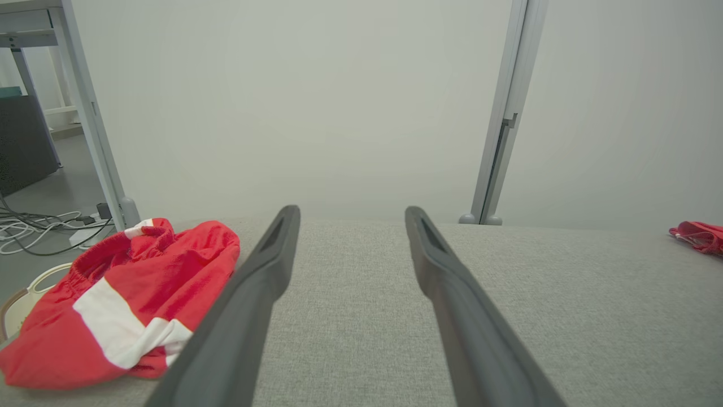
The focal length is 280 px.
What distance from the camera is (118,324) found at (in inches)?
8.37

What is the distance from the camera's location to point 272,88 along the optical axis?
635mm

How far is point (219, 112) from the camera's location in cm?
66.3

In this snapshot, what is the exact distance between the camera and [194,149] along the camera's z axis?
70.7 cm

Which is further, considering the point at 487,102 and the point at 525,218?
the point at 525,218

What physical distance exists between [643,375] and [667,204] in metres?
0.761

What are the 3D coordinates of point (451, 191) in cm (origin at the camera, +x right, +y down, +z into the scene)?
(22.8, -1.0, 71.3)

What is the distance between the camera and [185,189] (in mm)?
757

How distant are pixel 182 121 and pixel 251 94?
0.654 ft

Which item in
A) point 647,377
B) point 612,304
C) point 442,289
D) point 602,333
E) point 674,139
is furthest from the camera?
point 674,139

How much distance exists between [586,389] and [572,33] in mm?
654

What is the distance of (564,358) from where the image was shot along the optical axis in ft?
0.714

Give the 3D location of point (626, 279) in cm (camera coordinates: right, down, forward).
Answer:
(30.1, 9.6, 30.7)

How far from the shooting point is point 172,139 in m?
0.699

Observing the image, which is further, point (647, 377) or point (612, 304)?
point (612, 304)

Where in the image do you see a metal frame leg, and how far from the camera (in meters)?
[85,113], 0.697 meters

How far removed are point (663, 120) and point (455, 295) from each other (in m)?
0.882

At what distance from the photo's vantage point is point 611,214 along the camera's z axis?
71.0cm
